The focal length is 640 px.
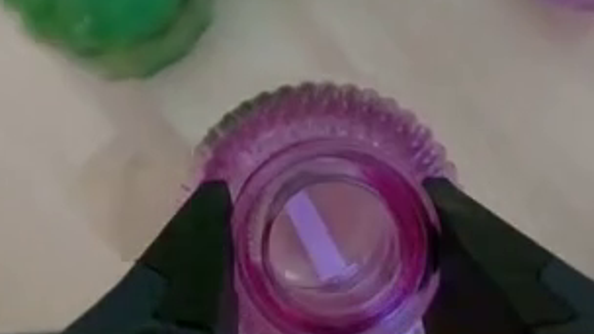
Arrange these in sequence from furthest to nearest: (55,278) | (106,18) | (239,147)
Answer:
(55,278), (106,18), (239,147)

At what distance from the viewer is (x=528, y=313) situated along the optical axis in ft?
0.221

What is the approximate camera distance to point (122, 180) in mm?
358

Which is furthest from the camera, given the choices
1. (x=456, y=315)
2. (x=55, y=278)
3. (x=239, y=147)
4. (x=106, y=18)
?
(x=55, y=278)

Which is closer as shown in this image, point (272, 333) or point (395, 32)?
point (272, 333)

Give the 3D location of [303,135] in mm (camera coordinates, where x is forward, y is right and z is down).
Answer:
(108, 1, -5)

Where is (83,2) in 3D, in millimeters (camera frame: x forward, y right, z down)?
(159, -56, -43)

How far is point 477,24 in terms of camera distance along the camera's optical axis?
0.724 feet

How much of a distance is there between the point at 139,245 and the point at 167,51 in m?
0.186

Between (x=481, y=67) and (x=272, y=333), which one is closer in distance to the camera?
(x=272, y=333)

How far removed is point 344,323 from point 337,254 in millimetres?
10

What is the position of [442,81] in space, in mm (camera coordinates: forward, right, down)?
(219, 49, -30)

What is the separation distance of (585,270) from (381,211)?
14.7cm

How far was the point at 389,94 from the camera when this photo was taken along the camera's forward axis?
218mm

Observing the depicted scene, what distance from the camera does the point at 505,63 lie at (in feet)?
0.724

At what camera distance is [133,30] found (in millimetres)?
172

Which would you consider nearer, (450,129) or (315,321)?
(315,321)

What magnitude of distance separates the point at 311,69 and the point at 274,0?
27 millimetres

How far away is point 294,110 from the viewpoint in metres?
0.113

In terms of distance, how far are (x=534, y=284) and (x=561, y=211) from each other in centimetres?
16.0

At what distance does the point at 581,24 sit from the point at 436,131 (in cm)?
6.3

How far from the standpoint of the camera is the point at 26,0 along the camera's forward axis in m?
0.162

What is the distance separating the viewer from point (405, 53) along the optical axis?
21.9cm
